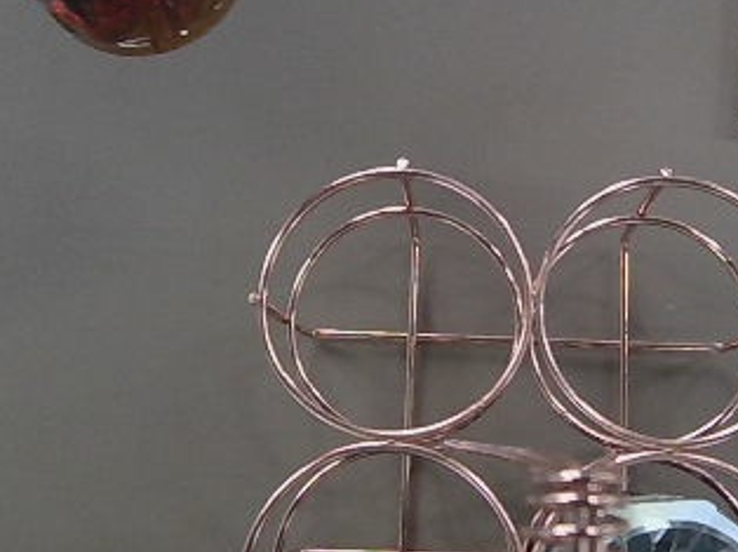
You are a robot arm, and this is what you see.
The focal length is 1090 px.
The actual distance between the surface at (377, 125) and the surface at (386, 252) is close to 0.056 m.
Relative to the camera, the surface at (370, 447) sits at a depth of 0.444 m.
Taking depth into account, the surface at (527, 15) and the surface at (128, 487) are 0.262 m apart.
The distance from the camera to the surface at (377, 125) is 0.475 m.
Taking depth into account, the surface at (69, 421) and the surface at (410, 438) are 0.139 m apart.
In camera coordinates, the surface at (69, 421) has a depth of 0.460 m.
